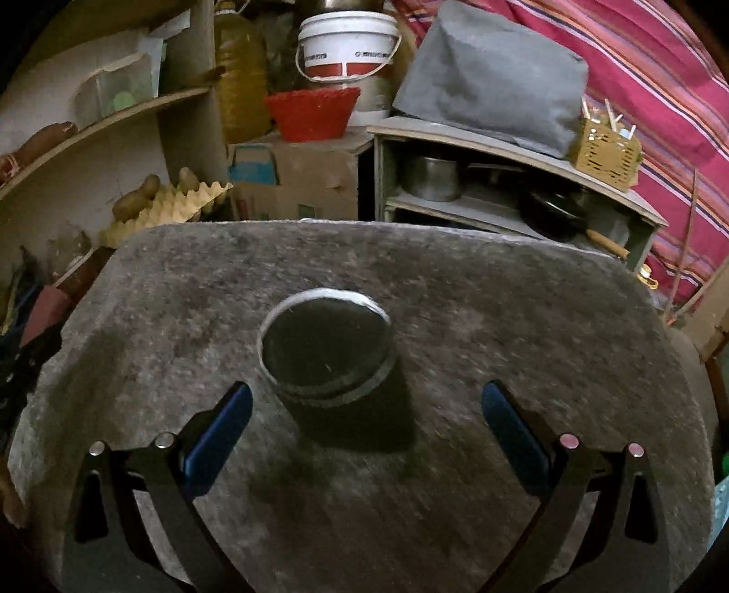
**Distance, the point at x=279, y=268 to the black cylindrical can at pixel x=326, y=347 in mm? Tell me briefly.**
Just about 151mm.

**Distance, the point at x=461, y=193 to the point at x=532, y=271 in mm? Tell me briefly.**
Just about 556mm.

**Distance, the point at x=197, y=152 to the point at x=149, y=147 in mm? Tell me briefly.**
Just about 195mm.

**Distance, the point at x=575, y=138 to the point at x=550, y=446 in mm? Tell me briefly.**
Just about 709mm.

**Can you tell how far the point at x=197, y=152 is from the camera in mm? Tell me briefly.**
The camera is 550mm from the point at x=197, y=152.

